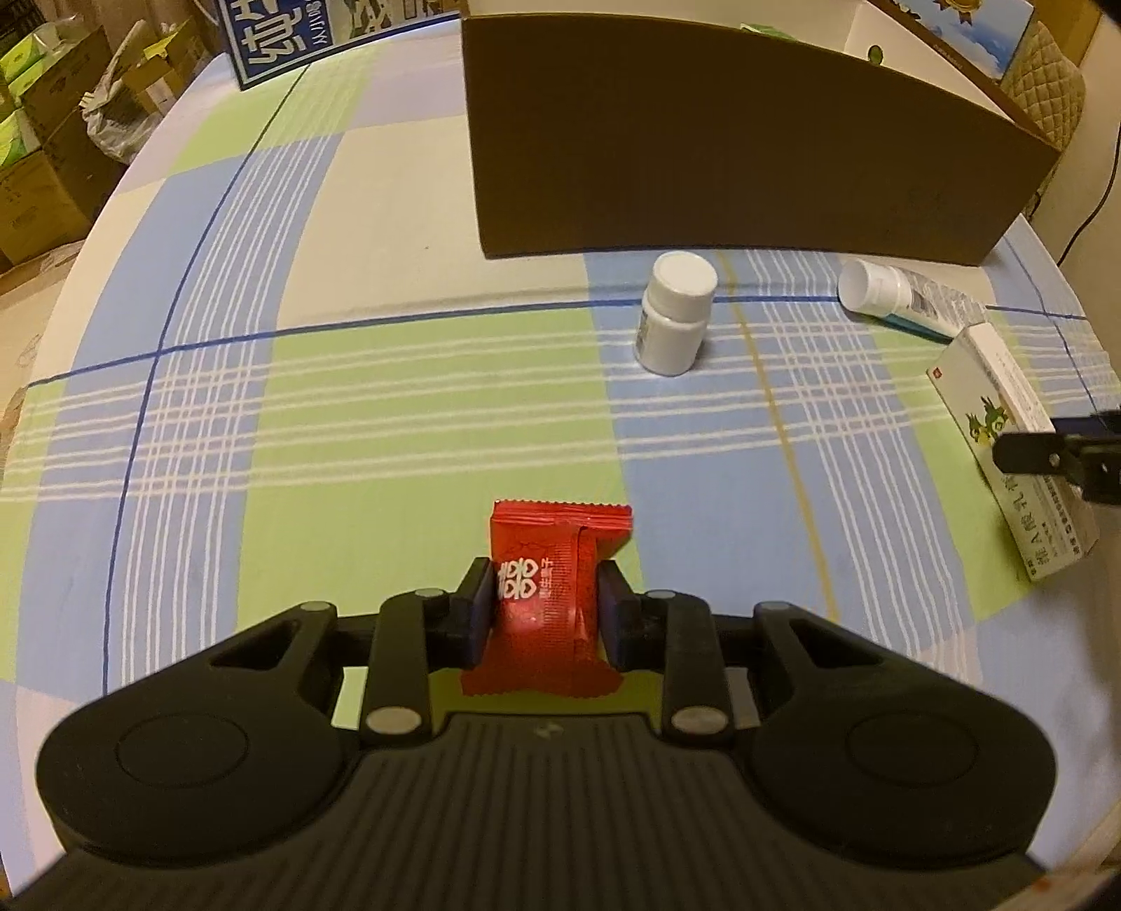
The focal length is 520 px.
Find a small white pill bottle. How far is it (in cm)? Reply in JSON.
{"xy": [683, 279], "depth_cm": 17.7}
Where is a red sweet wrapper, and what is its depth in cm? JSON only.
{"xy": [546, 549], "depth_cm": 15.0}
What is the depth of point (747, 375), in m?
0.21
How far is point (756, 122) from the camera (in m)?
0.17
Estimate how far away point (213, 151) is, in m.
0.28
